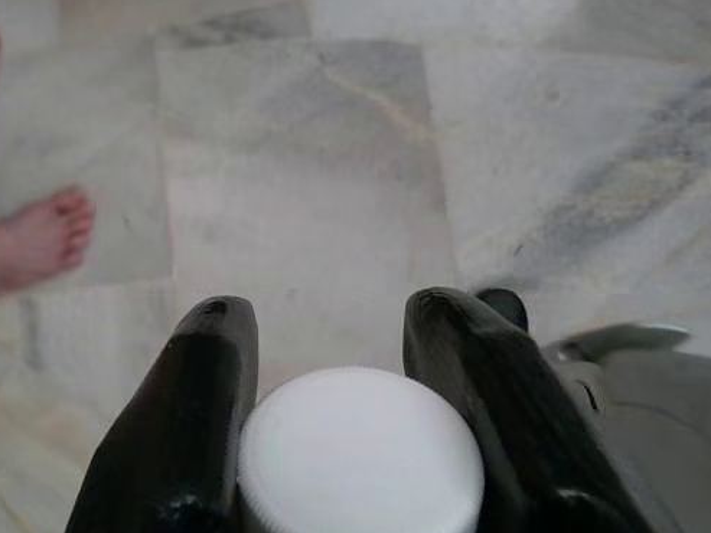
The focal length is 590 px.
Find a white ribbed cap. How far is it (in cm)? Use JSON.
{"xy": [361, 486], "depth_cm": 6.1}
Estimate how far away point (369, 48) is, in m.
0.691
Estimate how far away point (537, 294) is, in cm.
62.0
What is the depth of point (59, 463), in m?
0.732
